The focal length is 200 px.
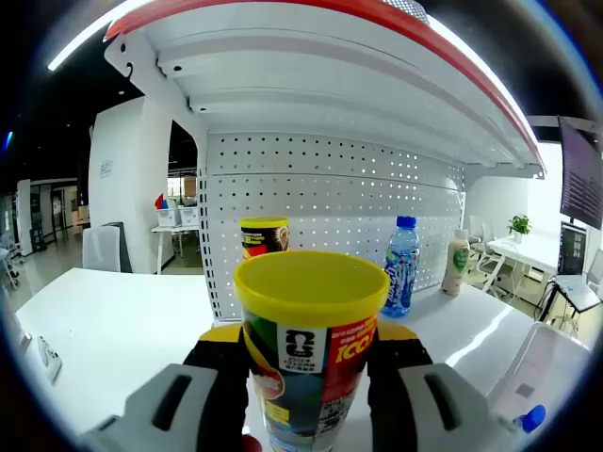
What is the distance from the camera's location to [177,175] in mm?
4270

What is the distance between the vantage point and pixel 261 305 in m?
0.06

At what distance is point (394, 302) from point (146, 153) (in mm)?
3054

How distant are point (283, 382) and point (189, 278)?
969 millimetres

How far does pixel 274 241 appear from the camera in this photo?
0.25m

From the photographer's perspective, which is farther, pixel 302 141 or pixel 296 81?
pixel 302 141

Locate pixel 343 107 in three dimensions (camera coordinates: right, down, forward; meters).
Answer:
(0.045, -0.152, 0.213)

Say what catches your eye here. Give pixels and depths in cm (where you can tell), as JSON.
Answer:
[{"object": "blue water bottle", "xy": [401, 266]}, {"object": "white counter", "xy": [113, 330]}, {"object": "yellow-lidded tube", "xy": [264, 234], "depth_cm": 24.3}, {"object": "yellow-lidded snack cup", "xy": [311, 291]}, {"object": "pegboard back wall", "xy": [330, 188], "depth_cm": 37.2}, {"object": "pale bottle", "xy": [457, 264], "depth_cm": 39.2}]

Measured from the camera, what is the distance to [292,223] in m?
0.37

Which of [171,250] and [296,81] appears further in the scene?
[171,250]

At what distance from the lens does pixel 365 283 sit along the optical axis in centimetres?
7.8

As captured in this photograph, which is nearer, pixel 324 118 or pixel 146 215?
pixel 324 118

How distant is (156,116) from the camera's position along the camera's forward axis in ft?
6.33

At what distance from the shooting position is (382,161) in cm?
38.7

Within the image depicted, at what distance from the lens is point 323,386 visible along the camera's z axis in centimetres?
6.3

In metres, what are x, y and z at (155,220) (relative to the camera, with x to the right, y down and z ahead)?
(-2.214, -0.116, 2.280)

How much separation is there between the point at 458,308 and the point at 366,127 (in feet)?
1.47

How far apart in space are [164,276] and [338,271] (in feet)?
3.48
